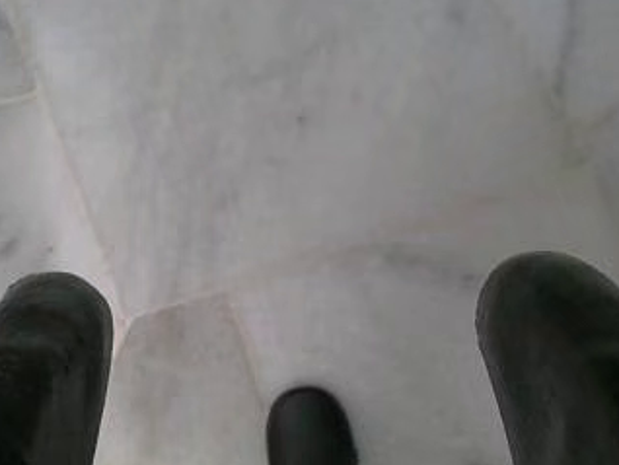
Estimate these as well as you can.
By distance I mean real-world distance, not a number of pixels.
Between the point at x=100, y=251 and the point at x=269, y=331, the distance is 15.8 centimeters.
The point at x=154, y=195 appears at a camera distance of 66.3 centimeters.
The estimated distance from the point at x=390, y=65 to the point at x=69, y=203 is 29.6 centimeters.
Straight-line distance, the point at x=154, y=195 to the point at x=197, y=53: 12.7 centimeters.
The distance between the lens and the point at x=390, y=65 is 68.2 centimeters.
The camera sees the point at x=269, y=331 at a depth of 65.3 centimeters.
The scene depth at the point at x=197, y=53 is 67.7 centimeters.
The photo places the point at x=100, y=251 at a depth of 65.6 centimeters.
